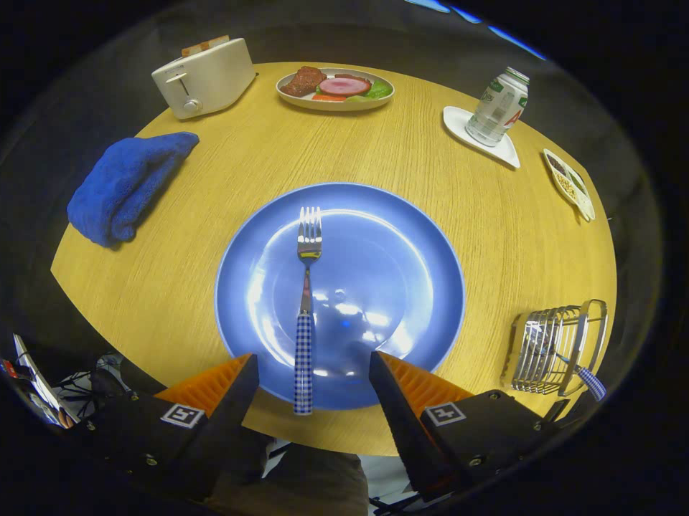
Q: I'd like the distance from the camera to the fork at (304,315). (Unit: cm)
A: About 17.2 cm
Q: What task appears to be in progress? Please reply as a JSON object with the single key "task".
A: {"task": "handling a fork on a blue plate"}
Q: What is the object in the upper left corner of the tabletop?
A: It is a white toaster.
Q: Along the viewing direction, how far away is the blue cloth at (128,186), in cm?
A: About 16.5 cm
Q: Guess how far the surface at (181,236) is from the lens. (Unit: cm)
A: About 20.7 cm
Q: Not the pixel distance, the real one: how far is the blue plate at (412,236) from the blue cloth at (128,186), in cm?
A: About 30.7 cm
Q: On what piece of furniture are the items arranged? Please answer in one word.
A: Table
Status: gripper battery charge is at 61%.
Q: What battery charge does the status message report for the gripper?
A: The reported gripper battery charge is 61%.
